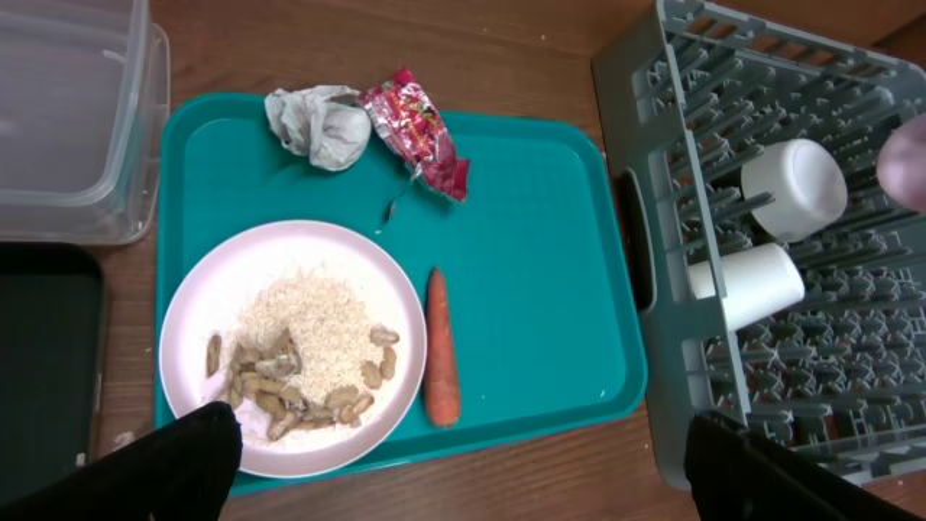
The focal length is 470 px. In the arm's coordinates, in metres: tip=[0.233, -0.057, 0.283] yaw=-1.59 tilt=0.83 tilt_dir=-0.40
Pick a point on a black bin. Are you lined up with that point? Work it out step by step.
Black bin: at (42, 361)
Where the gripper would land if lowered straight down: (320, 410)
Offset right in the picture ~ -0.177 m
Offset up in the picture ~ 0.029 m
Picture right, in the arm's axes = (cos(yaw), sin(yaw)) = (cos(-1.59), sin(-1.59)) = (-0.019, -1.000)
Picture up, in the arm's axes = (-sin(yaw), cos(yaw)) = (1.000, -0.019)
Move = offset right * picture right + offset up * picture up = -0.177 * (-0.019, -1.000) + 0.029 * (1.000, -0.019) = (0.032, 0.176) m
Goal = tip + move = (0.233, -0.057) + (0.032, 0.176) = (0.265, 0.119) m
Distance to move = sqrt(0.032**2 + 0.176**2) = 0.179 m
Lined up (within 0.02 m)? 0.179 >= 0.02, so no
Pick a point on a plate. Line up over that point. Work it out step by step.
Plate: at (290, 348)
Where the gripper would land if lowered straight down: (320, 410)
Offset right in the picture ~ -0.026 m
Offset up in the picture ~ 0.044 m
Picture right, in the arm's axes = (cos(yaw), sin(yaw)) = (cos(-1.59), sin(-1.59)) = (-0.019, -1.000)
Picture up, in the arm's axes = (-sin(yaw), cos(yaw)) = (1.000, -0.019)
Move = offset right * picture right + offset up * picture up = -0.026 * (-0.019, -1.000) + 0.044 * (1.000, -0.019) = (0.044, 0.025) m
Goal = tip + move = (0.233, -0.057) + (0.044, 0.025) = (0.277, -0.032) m
Distance to move = sqrt(0.044**2 + 0.025**2) = 0.051 m
Lined up already (within 0.02 m)? 0.051 >= 0.02, so no
